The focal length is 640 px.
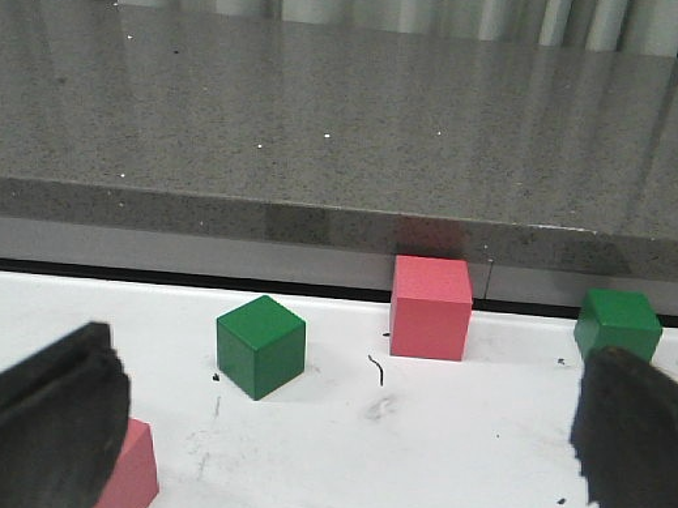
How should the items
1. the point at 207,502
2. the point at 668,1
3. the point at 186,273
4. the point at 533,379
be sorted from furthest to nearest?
the point at 668,1
the point at 186,273
the point at 533,379
the point at 207,502

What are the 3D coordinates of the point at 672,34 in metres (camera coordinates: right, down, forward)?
(0.554, -0.365, 1.040)

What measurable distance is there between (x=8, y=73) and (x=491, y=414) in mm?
646

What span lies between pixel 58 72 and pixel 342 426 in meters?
0.558

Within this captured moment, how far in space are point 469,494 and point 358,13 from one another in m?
0.873

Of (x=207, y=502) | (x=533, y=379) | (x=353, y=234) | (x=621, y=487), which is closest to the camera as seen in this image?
(x=621, y=487)

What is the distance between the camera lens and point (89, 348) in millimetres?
93

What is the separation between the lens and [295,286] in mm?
588

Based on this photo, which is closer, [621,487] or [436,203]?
[621,487]

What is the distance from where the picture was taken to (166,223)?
21.91 inches

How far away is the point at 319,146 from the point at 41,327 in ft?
0.958

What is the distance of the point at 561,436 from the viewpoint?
0.461m

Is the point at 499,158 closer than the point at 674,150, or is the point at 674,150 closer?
the point at 499,158

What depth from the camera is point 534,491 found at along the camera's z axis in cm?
42.0

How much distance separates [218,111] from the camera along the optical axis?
0.695 metres

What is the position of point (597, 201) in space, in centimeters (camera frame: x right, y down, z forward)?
(23.4, -4.7, 57.1)

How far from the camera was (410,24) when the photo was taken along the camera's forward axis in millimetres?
1056

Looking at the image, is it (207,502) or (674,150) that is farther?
(674,150)

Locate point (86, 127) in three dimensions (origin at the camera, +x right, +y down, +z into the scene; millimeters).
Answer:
(-245, -124, 637)

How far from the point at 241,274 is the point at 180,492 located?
21.9 centimetres

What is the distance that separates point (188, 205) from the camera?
1.784 ft

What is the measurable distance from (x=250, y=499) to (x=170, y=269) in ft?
0.815

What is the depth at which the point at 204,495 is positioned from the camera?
0.407 metres
